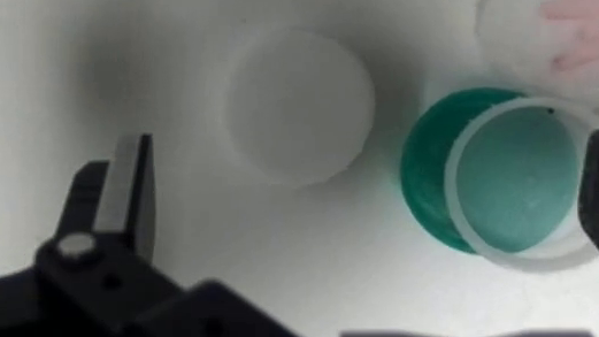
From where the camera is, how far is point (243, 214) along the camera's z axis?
21.0cm

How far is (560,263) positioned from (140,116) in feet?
0.37

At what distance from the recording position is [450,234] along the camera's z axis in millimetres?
200

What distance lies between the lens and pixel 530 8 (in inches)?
7.54

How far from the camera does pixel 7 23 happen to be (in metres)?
0.20

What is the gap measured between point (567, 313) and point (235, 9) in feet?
0.37

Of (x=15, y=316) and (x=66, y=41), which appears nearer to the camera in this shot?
(x=15, y=316)

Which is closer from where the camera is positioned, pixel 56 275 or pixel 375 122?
pixel 56 275

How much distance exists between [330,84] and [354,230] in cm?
3.9

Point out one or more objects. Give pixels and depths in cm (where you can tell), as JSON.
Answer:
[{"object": "teal cap", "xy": [430, 169], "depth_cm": 19.7}, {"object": "clear cap", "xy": [555, 251]}, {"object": "whitish cap", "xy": [299, 107], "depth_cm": 19.7}]

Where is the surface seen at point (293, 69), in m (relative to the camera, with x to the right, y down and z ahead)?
(-0.002, -0.025, 0.197)

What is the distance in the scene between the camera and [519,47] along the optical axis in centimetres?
19.4

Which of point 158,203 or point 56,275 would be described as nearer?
point 56,275

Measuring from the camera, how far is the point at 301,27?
20.2 centimetres

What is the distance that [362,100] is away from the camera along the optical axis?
198mm

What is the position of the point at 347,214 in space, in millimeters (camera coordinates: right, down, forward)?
(12, 11, 209)

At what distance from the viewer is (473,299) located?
0.21m

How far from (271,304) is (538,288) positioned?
2.65 inches
